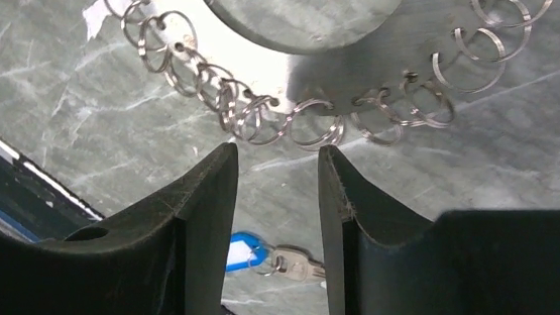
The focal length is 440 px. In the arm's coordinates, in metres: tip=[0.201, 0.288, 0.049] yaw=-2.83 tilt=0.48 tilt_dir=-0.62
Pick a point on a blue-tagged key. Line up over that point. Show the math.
Blue-tagged key: at (247, 251)
Where the gripper would land: (308, 100)
Error right in the image ~ -0.031 m
Error up in the image ~ -0.096 m
Image right, in the arm's axes = (cos(yaw), sin(yaw)) = (cos(-2.83), sin(-2.83)) = (-0.952, -0.307)
Image up, in the arm's axes = (-sin(yaw), cos(yaw)) = (0.307, -0.952)
Move = error right * image right + error up * image up = -0.031 * (-0.952, -0.307) + (-0.096) * (0.307, -0.952) = (0.000, 0.101) m
Goal = tip + move = (0.201, 0.288) + (0.000, 0.101) = (0.201, 0.389) m
Distance to move = sqrt(0.000**2 + 0.101**2) = 0.101 m
Lined up to begin with (within 0.02 m)? 0.101 >= 0.02, so no
